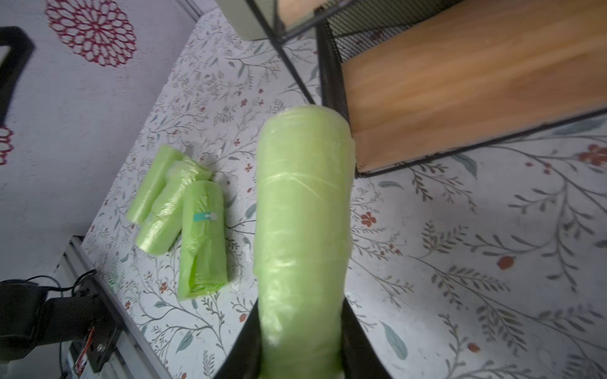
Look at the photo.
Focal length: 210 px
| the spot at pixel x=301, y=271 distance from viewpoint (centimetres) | 7.1 |
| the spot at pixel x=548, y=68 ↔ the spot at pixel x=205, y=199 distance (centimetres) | 36.2 |
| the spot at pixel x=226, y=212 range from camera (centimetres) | 31.7 |
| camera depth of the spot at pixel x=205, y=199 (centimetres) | 28.7 |
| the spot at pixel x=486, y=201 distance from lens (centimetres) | 17.4 |
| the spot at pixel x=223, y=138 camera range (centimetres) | 38.6 |
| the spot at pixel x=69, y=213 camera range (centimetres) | 56.7 |
